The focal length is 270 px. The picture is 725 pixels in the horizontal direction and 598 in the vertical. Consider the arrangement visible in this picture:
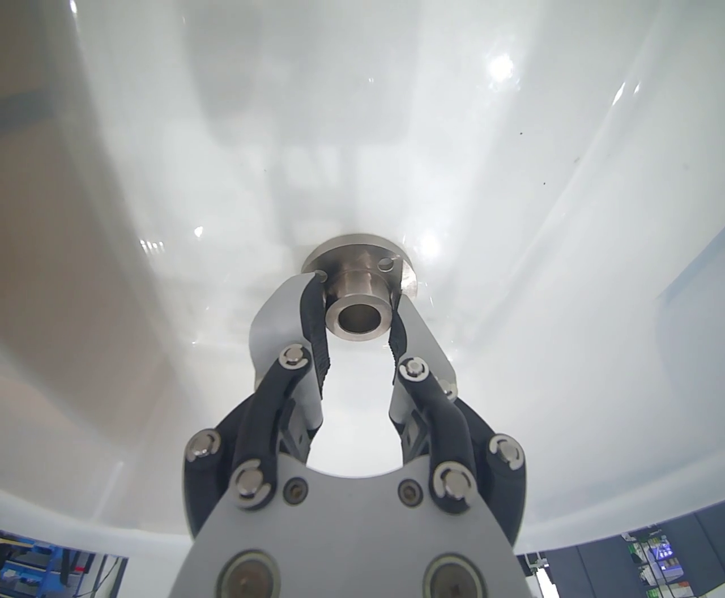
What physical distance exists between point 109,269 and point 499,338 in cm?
19.8

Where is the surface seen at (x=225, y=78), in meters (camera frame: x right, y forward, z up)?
(-0.038, 0.076, 0.066)

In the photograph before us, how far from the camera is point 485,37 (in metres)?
0.071

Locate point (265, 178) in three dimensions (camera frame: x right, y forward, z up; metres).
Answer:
(-0.032, 0.096, 0.045)

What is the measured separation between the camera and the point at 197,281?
12.7cm

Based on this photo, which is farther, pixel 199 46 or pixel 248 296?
pixel 248 296

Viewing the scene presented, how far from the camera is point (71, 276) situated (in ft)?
0.288

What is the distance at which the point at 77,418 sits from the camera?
93 millimetres

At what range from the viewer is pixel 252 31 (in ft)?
0.226

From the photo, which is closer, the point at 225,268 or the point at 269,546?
the point at 269,546

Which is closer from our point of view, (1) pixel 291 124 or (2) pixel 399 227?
(1) pixel 291 124

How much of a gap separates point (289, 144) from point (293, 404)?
84 millimetres

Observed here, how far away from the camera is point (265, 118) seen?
0.274ft

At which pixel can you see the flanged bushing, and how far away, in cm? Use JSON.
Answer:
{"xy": [362, 280], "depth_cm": 12.0}

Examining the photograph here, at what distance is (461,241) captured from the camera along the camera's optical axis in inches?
4.60

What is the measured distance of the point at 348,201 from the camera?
10.3 cm

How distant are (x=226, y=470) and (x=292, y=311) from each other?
5.4 centimetres

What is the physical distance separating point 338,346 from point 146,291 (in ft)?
0.333
